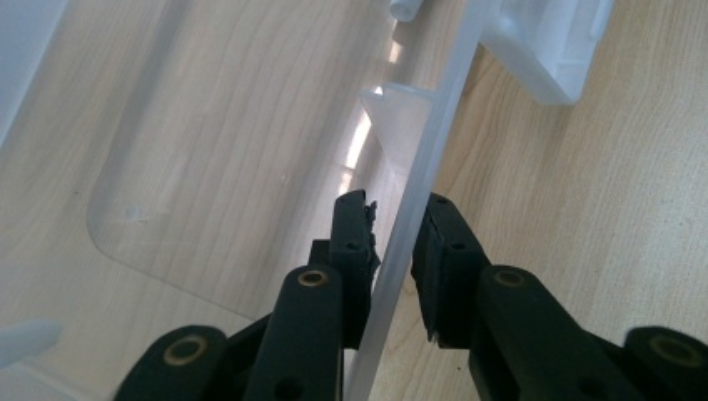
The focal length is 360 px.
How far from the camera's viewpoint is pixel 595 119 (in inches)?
6.48

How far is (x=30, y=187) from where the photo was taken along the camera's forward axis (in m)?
0.214

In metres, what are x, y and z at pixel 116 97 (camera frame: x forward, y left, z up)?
(0.212, 0.140, 0.061)

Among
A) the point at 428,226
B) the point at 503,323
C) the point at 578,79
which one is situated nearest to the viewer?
the point at 503,323

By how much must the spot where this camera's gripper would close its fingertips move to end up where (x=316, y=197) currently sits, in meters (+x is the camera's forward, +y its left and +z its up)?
(0.070, 0.029, 0.009)

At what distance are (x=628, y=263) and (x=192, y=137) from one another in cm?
22.1

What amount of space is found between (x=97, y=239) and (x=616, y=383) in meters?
0.237

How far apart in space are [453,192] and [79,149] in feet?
0.705

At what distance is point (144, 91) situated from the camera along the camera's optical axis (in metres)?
0.209

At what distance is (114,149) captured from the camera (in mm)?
208

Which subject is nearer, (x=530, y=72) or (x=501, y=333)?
(x=501, y=333)

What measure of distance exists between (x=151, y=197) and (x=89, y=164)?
0.048 m

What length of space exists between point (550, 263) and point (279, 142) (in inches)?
5.60

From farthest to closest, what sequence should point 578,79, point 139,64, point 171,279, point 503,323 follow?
point 139,64, point 171,279, point 578,79, point 503,323

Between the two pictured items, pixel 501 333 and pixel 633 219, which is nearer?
pixel 501 333

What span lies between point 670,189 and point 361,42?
0.517 ft

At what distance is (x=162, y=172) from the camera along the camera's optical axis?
7.88 inches

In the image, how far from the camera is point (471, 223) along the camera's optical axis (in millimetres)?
169

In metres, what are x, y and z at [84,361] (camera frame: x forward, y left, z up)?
(0.194, 0.146, -0.087)

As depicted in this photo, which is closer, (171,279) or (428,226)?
(428,226)

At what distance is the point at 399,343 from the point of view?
168 millimetres

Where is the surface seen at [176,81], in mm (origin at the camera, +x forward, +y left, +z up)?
(206, 102, 68)

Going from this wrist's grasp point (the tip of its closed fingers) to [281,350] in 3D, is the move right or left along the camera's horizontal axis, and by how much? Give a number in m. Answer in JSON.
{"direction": "left", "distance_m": 0.021}

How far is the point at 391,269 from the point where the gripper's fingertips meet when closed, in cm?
3.3

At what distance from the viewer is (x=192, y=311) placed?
0.187 m

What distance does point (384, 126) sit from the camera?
7.05 inches

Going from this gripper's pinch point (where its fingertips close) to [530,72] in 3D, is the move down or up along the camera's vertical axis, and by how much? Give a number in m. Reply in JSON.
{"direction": "up", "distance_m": 0.046}
